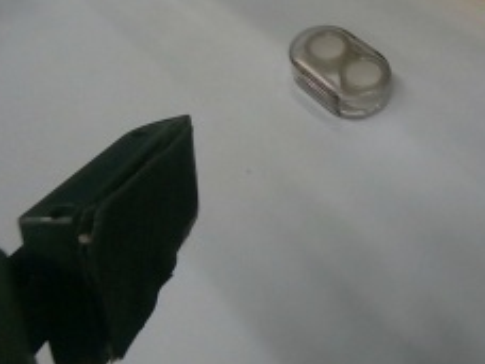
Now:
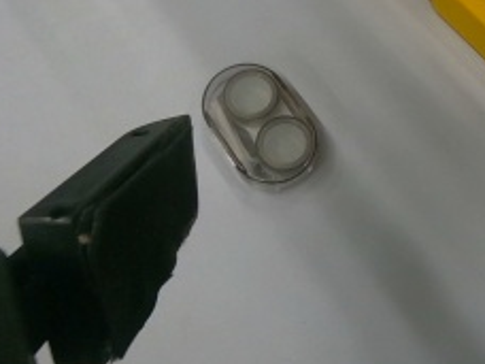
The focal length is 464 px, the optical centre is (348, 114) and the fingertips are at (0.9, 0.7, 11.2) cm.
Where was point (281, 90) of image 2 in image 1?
[352, 40]
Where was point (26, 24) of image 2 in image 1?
[129, 36]
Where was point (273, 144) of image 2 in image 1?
[354, 75]
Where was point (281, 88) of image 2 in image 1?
[351, 38]
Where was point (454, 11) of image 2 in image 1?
out of view
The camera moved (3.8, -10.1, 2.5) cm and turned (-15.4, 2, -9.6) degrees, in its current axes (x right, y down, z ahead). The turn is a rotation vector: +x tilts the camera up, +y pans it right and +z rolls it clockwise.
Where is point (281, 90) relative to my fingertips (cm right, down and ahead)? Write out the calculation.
Same point in image 1: (352, 40)
Lens distortion: small
Corrected for the turn = (352, 40) rotated by (15.4, -2, 9.6) degrees = (360, -96)
Parallax in y = -96 - 90 = -186 px
Pixels from centre = -96 - 114 = -210 px
Depth = (focal length * move down - pixels from centre * move ahead) / parallax = (464 * (-10.1) - (-210) * 2.5) / (-186) = (-4686.4 - (-525)) / (-186) = -4161.4 / (-186) = 22.4 cm
Right of the camera = (x - centre x) * depth / focal length = (281 - 348) * 22.4 / 464 = -3.2 cm
Down from the camera = (y - centre y) * depth / focal length = (90 - 114) * 22.4 / 464 = -1.2 cm
Offset = (right, down, depth) - fingertips = (-3.2, -1.2, 22.4) - (0.9, 0.7, 11.2) = (-4.1, -1.9, 11.2) cm
Between the fingers? no
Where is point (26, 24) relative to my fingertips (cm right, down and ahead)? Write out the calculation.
Same point in image 1: (129, 36)
Lens distortion: small
Corrected for the turn = (129, 36) rotated by (15.4, -2, 9.6) degrees = (115, -147)
Parallax in y = -147 - 24 = -171 px
Pixels from centre = -147 - 114 = -261 px
Depth = (focal length * move down - pixels from centre * move ahead) / parallax = (464 * (-10.1) - (-261) * 2.5) / (-171) = (-4686.4 - (-652.5)) / (-171) = -4033.9 / (-171) = 23.6 cm
Right of the camera = (x - centre x) * depth / focal length = (26 - 348) * 23.6 / 464 = -16.4 cm
Down from the camera = (y - centre y) * depth / focal length = (24 - 114) * 23.6 / 464 = -4.6 cm
Offset = (right, down, depth) - fingertips = (-16.4, -4.6, 23.6) - (0.9, 0.7, 11.2) = (-17.3, -5.3, 12.4) cm
Between the fingers? no
